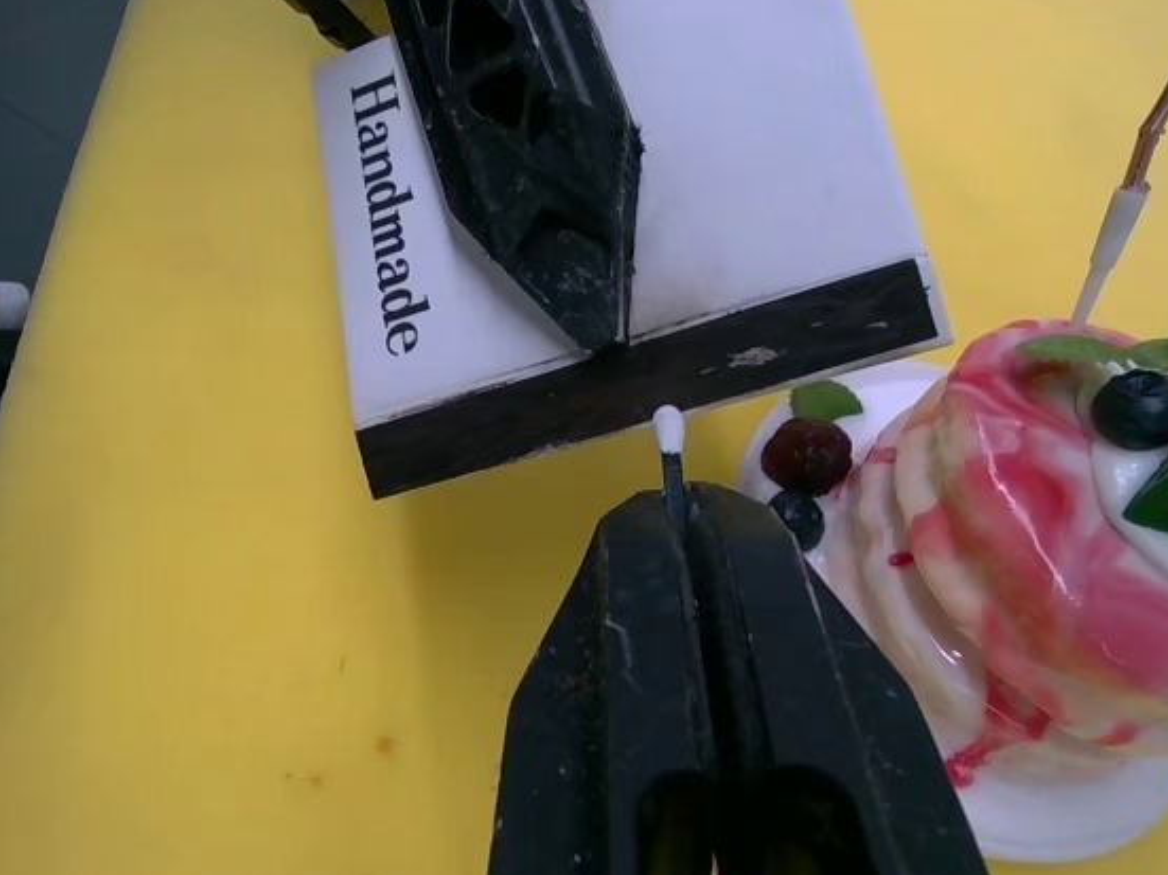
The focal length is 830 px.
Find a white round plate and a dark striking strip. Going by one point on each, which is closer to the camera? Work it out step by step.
White round plate: pixel (1048, 823), depth ≈ 17.0 cm
Dark striking strip: pixel (865, 314), depth ≈ 10.9 cm
Comparison: 10.9 < 17.0
Closer: dark striking strip
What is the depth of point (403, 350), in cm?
12.3
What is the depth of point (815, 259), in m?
0.112
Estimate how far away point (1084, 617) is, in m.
0.135
